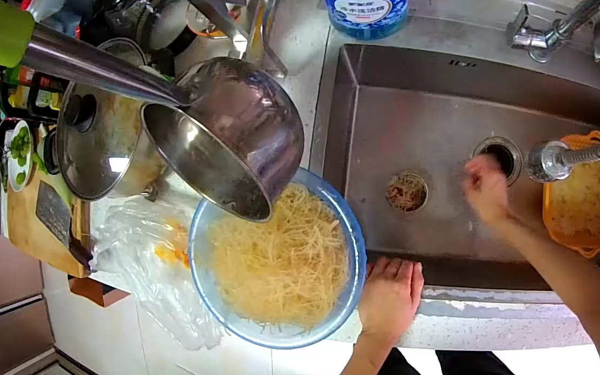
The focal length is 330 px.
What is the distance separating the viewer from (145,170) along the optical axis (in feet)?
1.618

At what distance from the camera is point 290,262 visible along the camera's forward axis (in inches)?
15.34

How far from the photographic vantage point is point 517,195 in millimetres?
629

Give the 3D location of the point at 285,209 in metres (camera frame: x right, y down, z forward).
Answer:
(-0.019, 0.028, 0.424)

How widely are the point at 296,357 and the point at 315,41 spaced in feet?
4.252

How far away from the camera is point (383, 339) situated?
411 millimetres

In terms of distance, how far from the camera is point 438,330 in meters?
0.440

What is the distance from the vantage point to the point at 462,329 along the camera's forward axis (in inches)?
16.88

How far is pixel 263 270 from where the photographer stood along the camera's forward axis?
0.385m

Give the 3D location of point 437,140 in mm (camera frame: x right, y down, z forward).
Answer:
(271, -97, 621)

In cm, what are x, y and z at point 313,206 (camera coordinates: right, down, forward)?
(1.7, 2.5, 43.2)

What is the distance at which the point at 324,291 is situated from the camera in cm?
40.7

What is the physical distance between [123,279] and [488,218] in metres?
0.656

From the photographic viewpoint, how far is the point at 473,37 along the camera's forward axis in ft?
1.379
